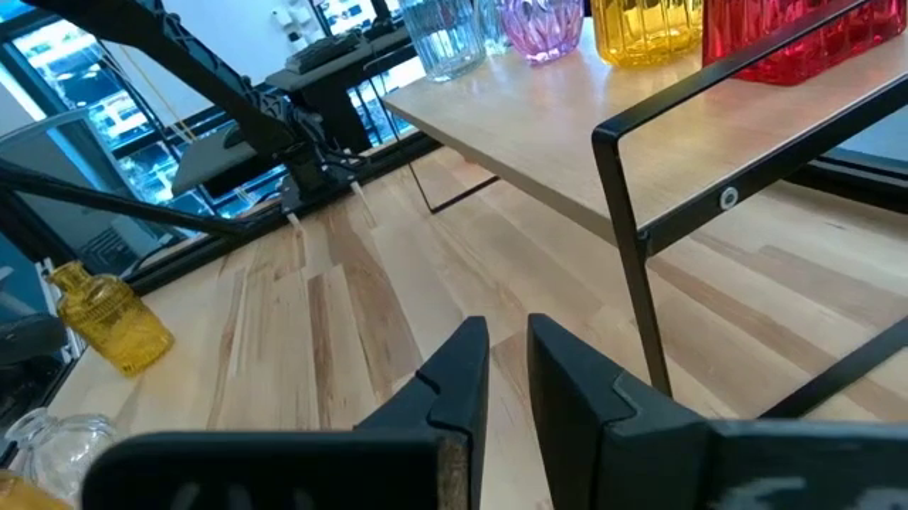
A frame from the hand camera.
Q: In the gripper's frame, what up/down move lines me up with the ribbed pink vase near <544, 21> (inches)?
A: 3.9 inches up.
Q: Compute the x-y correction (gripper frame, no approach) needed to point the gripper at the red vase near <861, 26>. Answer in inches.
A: 5.6 inches right, 3.0 inches up.
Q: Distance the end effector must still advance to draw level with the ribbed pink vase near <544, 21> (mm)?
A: 277 millimetres.
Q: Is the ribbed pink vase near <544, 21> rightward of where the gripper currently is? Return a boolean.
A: True
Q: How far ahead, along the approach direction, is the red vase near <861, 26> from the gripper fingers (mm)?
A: 100 millimetres.
